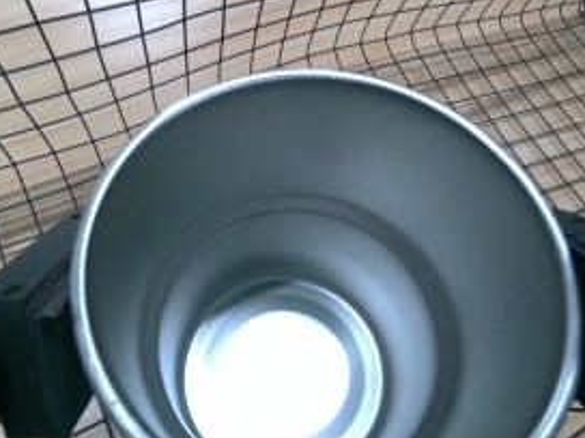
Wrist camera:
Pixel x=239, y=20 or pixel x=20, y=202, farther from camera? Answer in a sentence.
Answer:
Ranking pixel x=239, y=20 and pixel x=20, y=202 by depth, the farther comes out as pixel x=239, y=20.
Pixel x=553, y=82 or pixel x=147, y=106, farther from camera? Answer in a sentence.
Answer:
Ranking pixel x=553, y=82 and pixel x=147, y=106 by depth, the farther comes out as pixel x=553, y=82.
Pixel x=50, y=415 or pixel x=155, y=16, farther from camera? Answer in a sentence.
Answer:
Ranking pixel x=50, y=415 and pixel x=155, y=16 by depth, the farther comes out as pixel x=155, y=16.
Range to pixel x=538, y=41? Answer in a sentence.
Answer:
Pixel x=538, y=41 lies at roughly 23.3 cm from the camera.
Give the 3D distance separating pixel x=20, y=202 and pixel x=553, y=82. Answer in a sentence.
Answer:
A string stretched from pixel x=20, y=202 to pixel x=553, y=82 would measure 23.3 cm.
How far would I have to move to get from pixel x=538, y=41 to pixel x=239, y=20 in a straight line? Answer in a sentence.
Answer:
The distance from pixel x=538, y=41 to pixel x=239, y=20 is 14.7 cm.
